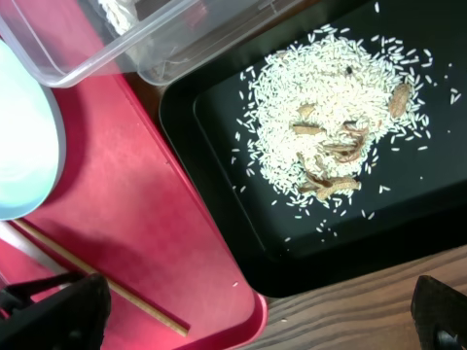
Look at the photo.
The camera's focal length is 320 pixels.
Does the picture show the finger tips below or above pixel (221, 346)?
above
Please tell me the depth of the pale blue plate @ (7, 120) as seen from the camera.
29.5 cm
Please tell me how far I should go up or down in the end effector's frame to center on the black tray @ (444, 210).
down by 5.7 cm
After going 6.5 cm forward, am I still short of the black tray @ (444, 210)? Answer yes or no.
yes
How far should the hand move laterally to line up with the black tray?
right by 14.3 cm
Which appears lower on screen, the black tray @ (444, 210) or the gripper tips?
the gripper tips
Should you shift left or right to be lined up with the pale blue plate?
left
